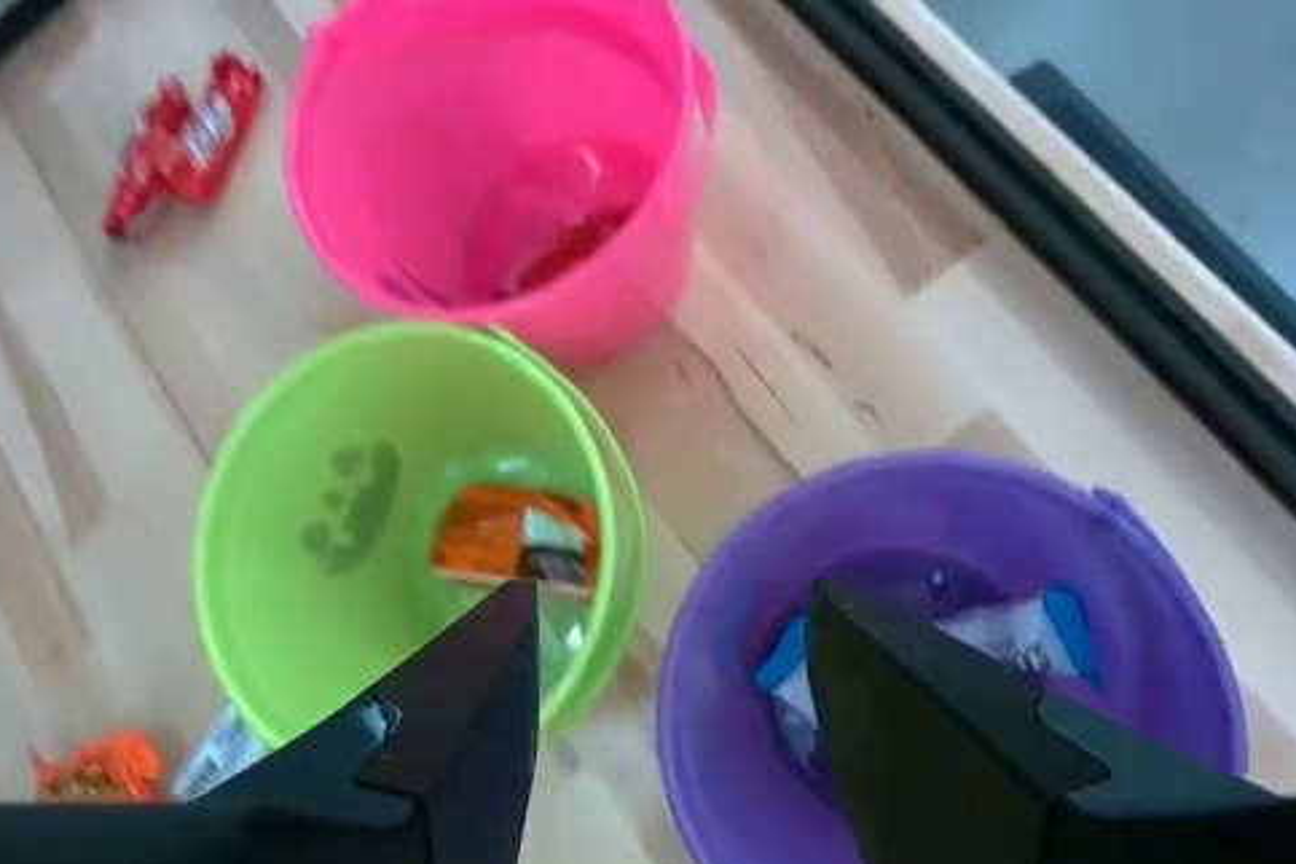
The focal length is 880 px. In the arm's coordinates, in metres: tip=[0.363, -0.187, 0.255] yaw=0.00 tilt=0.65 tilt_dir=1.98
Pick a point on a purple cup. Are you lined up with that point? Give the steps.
Purple cup: at (1160, 645)
Going straight down, the gripper lands at: (826, 666)
Offset right in the image ~ 0.096 m
Offset up in the image ~ 0.004 m
Image right, in the arm's axes = (cos(yaw), sin(yaw)) = (cos(0.00), sin(0.00)) = (1.000, 0.000)
Image up, in the arm's axes = (-sin(yaw), cos(yaw)) = (0.000, 1.000)
Move = offset right * image right + offset up * image up = 0.096 * (1.000, 0.000) + 0.004 * (0.000, 1.000) = (0.096, 0.004) m
New position = tip + move = (0.363, -0.187) + (0.096, 0.004) = (0.459, -0.183) m
Distance to move = sqrt(0.096**2 + 0.004**2) = 0.096 m
Lined up (within 0.02 m)? 0.096 >= 0.02, so no
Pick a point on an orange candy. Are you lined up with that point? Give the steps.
Orange candy: at (511, 537)
Going straight down, the gripper lands at: (826, 666)
Offset right in the image ~ -0.122 m
Offset up in the image ~ 0.052 m
Image right, in the arm's axes = (cos(yaw), sin(yaw)) = (cos(0.00), sin(0.00)) = (1.000, 0.000)
Image up, in the arm's axes = (-sin(yaw), cos(yaw)) = (0.000, 1.000)
Move = offset right * image right + offset up * image up = -0.122 * (1.000, 0.000) + 0.052 * (0.000, 1.000) = (-0.122, 0.052) m
New position = tip + move = (0.363, -0.187) + (-0.122, 0.052) = (0.241, -0.135) m
Distance to move = sqrt((-0.122)**2 + 0.052**2) = 0.133 m
Lined up (within 0.02 m)? 0.133 >= 0.02, so no
